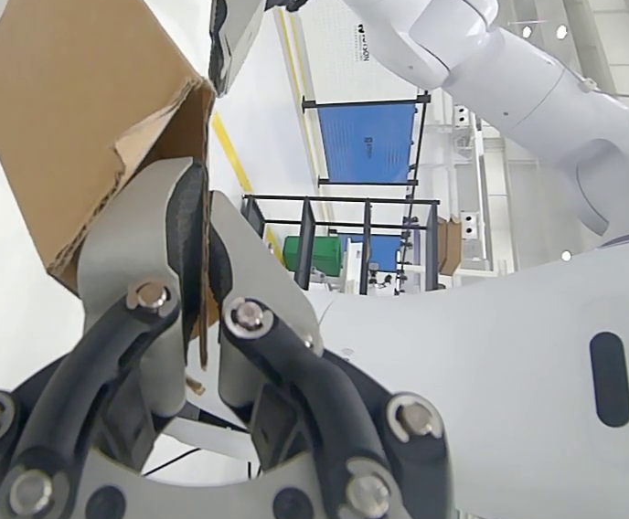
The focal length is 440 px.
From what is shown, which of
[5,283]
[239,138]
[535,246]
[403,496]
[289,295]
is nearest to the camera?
[403,496]

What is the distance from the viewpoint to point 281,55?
3293 millimetres

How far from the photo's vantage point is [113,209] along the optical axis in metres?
0.098

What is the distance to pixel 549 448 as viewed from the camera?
401mm

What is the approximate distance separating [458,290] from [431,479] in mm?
474

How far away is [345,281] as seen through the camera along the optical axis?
3106 millimetres

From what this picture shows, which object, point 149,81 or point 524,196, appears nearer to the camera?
point 149,81

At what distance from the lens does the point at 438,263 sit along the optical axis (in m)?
2.417

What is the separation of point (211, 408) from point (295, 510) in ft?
1.780

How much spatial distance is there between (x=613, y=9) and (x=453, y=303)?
5.556 metres

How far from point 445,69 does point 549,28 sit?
5.756m

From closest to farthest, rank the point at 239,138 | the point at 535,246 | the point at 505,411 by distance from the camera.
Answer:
1. the point at 505,411
2. the point at 239,138
3. the point at 535,246

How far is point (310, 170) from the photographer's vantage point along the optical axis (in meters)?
4.365

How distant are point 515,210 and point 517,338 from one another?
5320mm

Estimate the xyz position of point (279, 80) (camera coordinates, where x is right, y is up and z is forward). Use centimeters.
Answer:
(-24.6, 136.8, 327.4)

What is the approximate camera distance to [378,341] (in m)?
0.513

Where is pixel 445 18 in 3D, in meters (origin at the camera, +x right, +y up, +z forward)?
(0.123, 0.223, 0.414)

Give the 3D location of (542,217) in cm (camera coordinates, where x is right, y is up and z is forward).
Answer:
(232.1, 45.1, 510.1)

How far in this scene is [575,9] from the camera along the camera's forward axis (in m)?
4.874

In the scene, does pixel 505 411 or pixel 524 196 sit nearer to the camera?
pixel 505 411

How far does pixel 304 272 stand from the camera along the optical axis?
2.653 m

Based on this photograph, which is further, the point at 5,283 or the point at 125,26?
the point at 5,283

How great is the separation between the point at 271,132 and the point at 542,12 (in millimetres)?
3934
